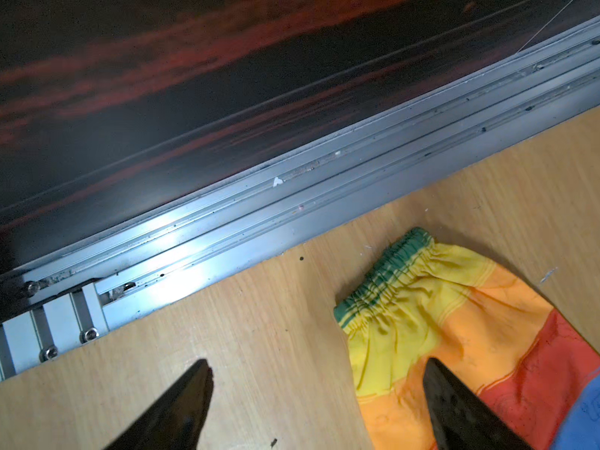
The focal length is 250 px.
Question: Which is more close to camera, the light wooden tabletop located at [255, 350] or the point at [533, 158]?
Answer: the light wooden tabletop located at [255, 350]

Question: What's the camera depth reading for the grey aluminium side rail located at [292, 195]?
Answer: 212 millimetres

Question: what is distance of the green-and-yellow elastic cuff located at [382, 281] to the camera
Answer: 189 millimetres

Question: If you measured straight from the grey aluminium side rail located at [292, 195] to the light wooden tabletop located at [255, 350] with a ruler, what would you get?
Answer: 116 millimetres

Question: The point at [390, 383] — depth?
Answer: 178 millimetres

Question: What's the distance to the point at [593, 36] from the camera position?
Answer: 254 millimetres

